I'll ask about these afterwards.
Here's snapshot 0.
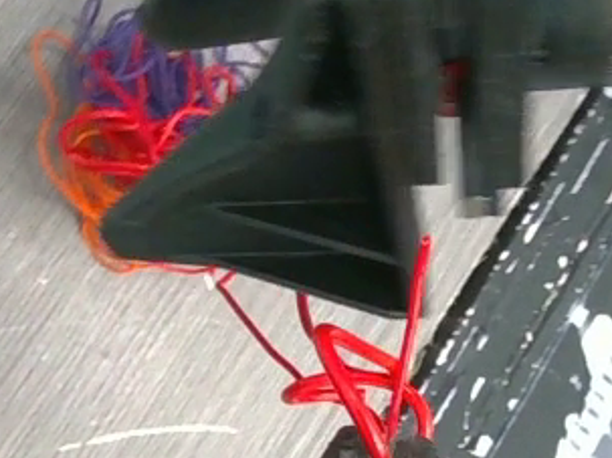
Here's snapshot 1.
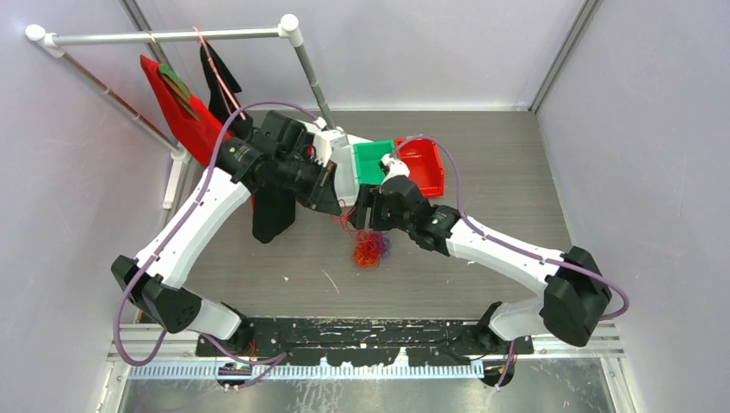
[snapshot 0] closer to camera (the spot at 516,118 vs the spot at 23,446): The spot at 516,118.
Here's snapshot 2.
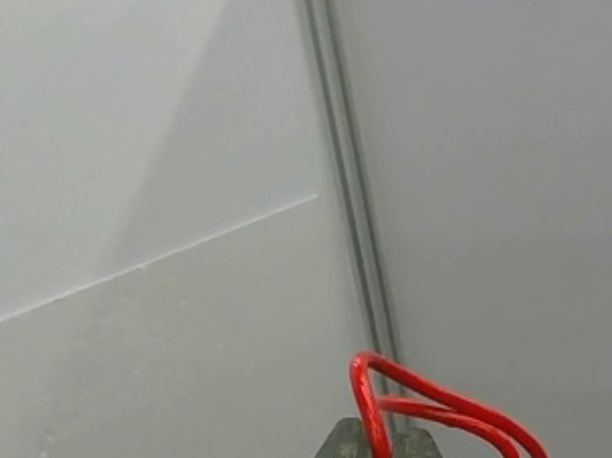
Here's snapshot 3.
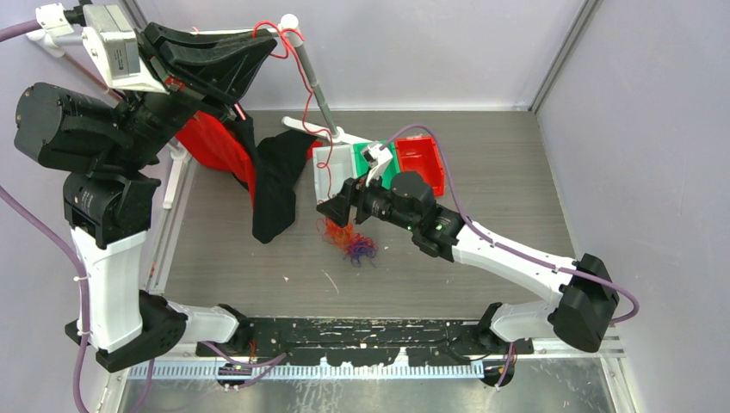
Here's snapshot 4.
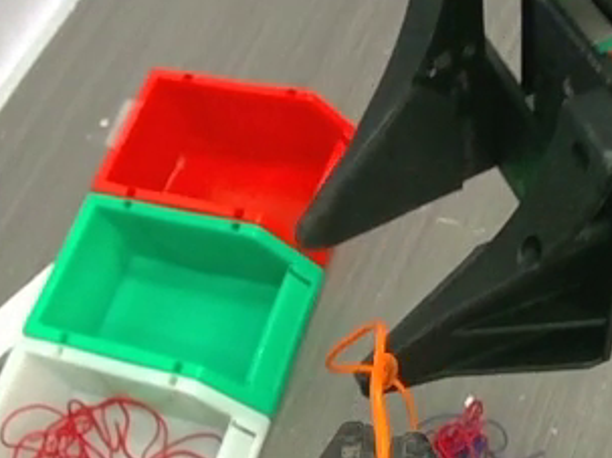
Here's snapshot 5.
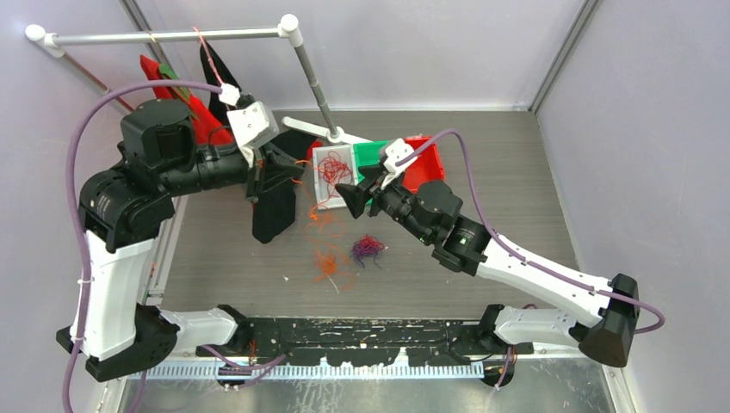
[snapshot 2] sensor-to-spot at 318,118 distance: 103.7 centimeters.
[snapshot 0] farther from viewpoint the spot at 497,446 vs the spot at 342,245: The spot at 497,446.
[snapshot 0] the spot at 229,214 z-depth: 19.6 centimeters.
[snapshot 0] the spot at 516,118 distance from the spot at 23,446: 28.9 centimeters.
